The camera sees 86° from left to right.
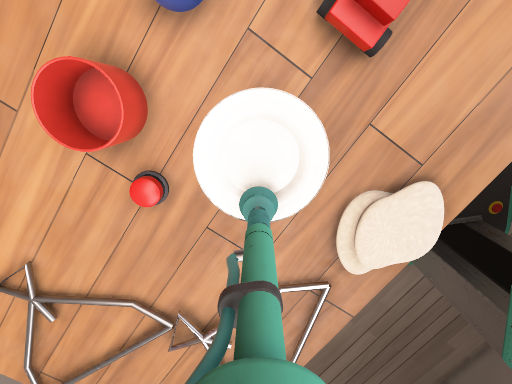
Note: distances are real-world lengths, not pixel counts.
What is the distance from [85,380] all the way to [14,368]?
132mm

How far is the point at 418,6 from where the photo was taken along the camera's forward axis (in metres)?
0.329

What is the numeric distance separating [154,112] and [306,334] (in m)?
0.430

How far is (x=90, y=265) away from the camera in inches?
17.60

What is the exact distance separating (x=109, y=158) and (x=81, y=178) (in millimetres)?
55

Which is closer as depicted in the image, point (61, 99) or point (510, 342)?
point (61, 99)

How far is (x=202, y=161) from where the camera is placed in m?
0.222

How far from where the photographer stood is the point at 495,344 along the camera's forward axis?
631 millimetres

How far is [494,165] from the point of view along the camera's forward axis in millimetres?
390

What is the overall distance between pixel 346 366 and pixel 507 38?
1.687 metres

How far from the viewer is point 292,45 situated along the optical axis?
0.343m

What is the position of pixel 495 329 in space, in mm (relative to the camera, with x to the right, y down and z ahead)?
(543, 312, 623)

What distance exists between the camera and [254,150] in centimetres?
22.6

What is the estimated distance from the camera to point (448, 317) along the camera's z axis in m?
1.428

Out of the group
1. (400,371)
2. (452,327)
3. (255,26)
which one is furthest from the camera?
(400,371)

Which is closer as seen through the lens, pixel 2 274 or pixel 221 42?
pixel 221 42

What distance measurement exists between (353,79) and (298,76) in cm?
7.1

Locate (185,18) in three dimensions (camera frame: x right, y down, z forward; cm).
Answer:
(-8.6, -21.1, 33.5)

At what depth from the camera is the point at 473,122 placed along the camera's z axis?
0.371m

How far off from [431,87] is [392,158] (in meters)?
0.100

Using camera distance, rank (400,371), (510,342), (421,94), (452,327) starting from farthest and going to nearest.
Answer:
(400,371), (452,327), (510,342), (421,94)

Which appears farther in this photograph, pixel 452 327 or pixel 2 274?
pixel 452 327

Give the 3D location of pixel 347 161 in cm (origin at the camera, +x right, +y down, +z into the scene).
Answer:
(13.0, -4.3, 38.9)
